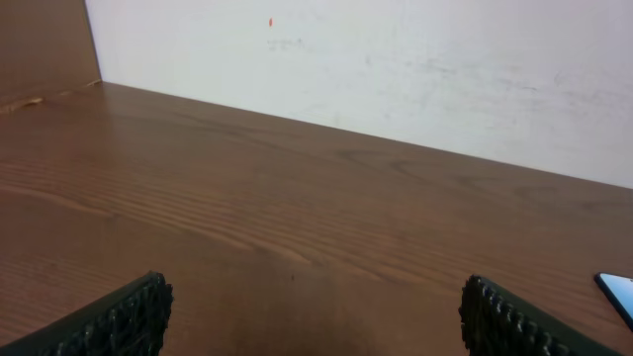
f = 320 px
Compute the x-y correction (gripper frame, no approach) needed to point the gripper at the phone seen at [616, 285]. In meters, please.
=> Right 0.325 meters; down 0.186 meters
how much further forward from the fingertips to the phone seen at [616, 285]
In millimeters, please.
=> 191 millimeters
